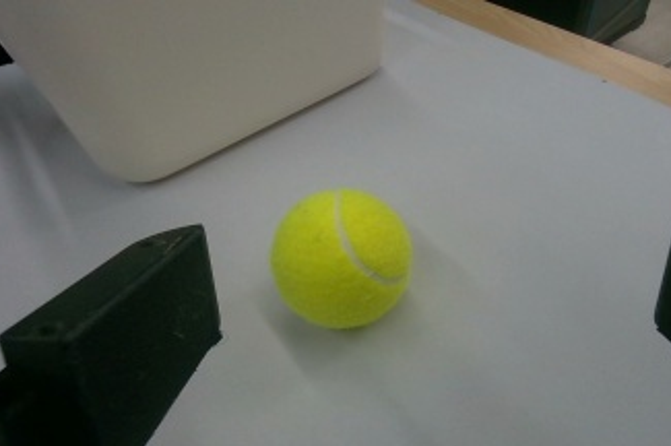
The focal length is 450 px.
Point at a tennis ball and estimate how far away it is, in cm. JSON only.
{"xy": [341, 240], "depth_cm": 18.6}
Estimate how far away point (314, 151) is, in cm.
32.4
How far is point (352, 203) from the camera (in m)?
0.20
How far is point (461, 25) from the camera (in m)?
0.46
